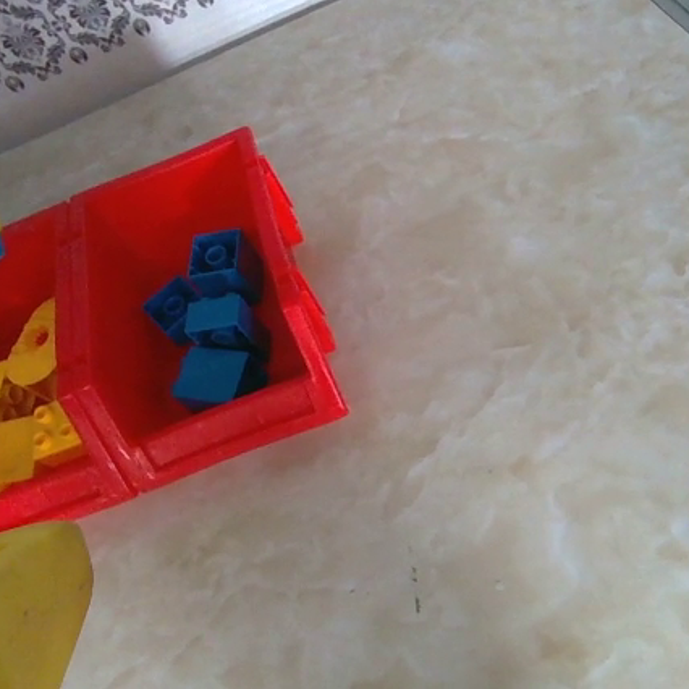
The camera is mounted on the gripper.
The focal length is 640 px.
Operator: Suppose a fan blew on the red tray seen at (99, 251) from the side that faces the centre of the picture. Which way would it get pushed, left or right?
Robot: Left.
Operator: Compared with panning left, does panning the camera right carry more or less chance of the blue brick seen at (167, 308) blocking the middle of the view?
Robot: Less.
Operator: Which half of the picture would contain the blue brick seen at (167, 308), right or left, after a flip that keeps the left and right edges where they are?
Robot: Left.
